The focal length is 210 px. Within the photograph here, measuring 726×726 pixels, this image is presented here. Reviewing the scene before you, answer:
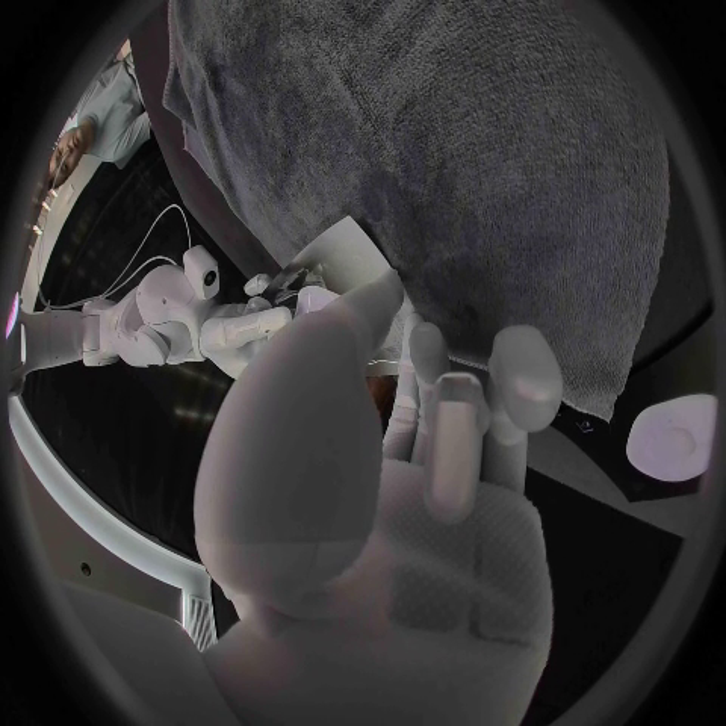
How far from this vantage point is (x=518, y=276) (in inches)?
2.66

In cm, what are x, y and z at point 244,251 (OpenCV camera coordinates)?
(-23.2, -17.2, 33.0)

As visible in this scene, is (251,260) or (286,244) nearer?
(286,244)

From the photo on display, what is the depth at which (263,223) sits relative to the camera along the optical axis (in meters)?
0.18

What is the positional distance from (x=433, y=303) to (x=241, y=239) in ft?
1.09

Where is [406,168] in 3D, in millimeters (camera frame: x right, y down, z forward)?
(16, -62, 67)

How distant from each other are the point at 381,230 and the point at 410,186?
0.103 ft

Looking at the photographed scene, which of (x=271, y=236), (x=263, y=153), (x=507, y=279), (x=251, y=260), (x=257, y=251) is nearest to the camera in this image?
(x=507, y=279)

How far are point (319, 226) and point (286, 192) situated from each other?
0.107 ft

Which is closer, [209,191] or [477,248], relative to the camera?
[477,248]

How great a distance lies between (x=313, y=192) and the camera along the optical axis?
10.9 centimetres

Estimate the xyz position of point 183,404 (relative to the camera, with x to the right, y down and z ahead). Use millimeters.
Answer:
(-965, 171, 827)

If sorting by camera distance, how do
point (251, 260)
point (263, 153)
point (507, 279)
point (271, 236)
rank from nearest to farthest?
1. point (507, 279)
2. point (263, 153)
3. point (271, 236)
4. point (251, 260)

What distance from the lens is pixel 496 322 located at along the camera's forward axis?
9.3cm

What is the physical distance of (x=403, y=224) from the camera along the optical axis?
0.09 metres

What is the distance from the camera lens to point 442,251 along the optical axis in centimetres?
8.7

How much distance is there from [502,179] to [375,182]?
0.181 feet

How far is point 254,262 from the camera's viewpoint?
33.6 cm

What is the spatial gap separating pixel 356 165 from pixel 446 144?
0.147ft

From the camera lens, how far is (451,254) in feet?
0.28

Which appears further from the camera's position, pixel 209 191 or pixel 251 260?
pixel 251 260

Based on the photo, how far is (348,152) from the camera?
7.5cm

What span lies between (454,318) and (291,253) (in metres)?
0.17
